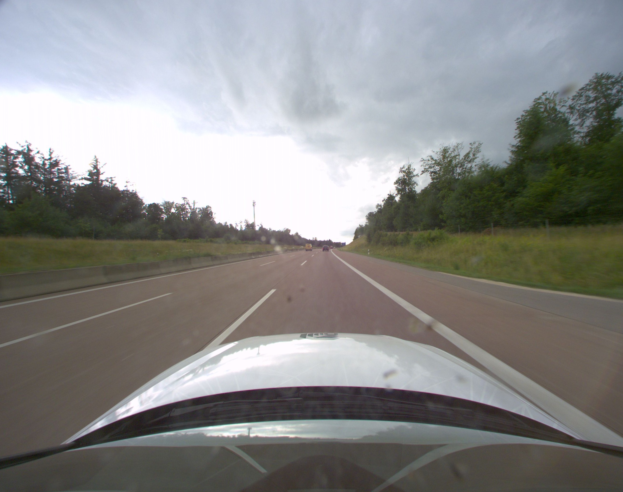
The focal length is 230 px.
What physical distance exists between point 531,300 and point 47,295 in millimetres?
14982

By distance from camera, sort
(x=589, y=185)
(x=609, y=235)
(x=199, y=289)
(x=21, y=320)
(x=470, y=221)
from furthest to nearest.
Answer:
(x=470, y=221)
(x=589, y=185)
(x=609, y=235)
(x=199, y=289)
(x=21, y=320)

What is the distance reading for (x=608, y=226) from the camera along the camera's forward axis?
46.1 ft

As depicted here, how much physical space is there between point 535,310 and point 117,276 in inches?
625

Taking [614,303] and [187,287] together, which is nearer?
[614,303]

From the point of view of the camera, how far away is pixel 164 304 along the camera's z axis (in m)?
6.38

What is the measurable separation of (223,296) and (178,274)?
323 inches

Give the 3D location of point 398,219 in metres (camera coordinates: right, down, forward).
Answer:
(25.83, -7.83, 72.95)

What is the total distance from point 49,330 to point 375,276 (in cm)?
1067

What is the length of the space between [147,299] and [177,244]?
61.7 meters

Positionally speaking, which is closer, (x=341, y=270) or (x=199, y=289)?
(x=199, y=289)

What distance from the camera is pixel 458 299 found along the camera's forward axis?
6.35 metres

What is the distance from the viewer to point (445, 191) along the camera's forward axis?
44.5 metres

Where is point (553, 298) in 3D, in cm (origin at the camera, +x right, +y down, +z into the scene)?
(647, 145, 635)

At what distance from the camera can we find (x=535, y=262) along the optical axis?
39.6ft

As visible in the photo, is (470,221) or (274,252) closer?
(470,221)

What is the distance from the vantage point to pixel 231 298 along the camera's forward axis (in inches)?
279

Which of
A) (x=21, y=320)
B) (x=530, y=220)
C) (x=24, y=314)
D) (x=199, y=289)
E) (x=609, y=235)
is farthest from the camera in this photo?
(x=530, y=220)

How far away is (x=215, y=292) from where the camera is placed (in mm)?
8043

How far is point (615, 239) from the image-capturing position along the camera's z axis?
11.0 m

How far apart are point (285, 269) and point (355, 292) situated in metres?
8.61

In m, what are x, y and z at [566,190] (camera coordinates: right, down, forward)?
(20.87, -4.44, 19.42)

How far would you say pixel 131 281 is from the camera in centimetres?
1114
